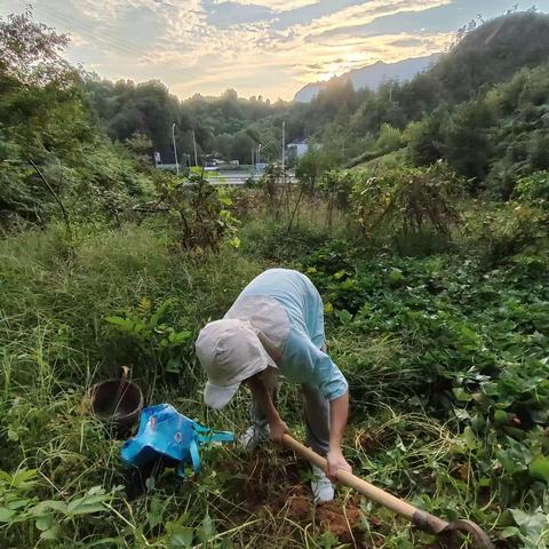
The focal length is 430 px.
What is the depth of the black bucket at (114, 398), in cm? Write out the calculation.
Endpoints: (97, 384), (131, 434)
Real span ≈ 32.2 cm
Span in pixels = √((131 − 97)² + (434 − 384)²) = 60 px
Distance = focal length × real span / span in pixels = 430 × 32.2 / 60 = 230.8 cm
